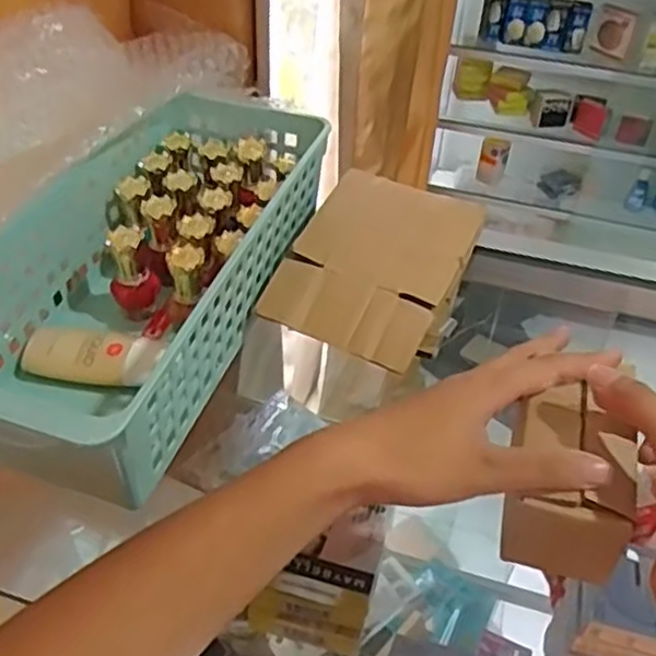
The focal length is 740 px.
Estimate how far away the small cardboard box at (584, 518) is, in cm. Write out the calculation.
Opposite edges: (575, 382), (575, 580)
Actual size ≈ 9.5 cm
Apparent size = 580 - 382 = 198 px
Depth = focal length * actual size / apparent size = 740 * 9.5 / 198 = 35.5 cm
